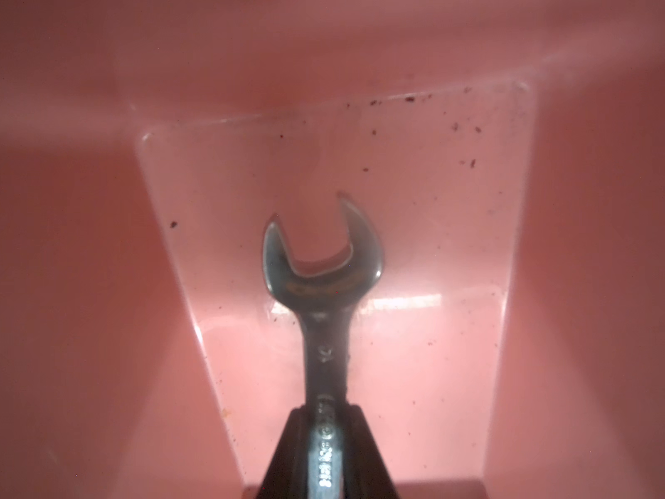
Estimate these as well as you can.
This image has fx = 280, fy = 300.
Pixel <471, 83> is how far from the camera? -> around 9.1 centimeters
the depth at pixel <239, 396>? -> around 13.9 centimeters
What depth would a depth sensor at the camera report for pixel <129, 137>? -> around 9.8 centimeters
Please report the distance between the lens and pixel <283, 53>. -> around 8.9 centimeters
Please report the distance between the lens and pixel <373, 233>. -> around 10.9 centimeters
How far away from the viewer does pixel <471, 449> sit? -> around 14.8 centimeters
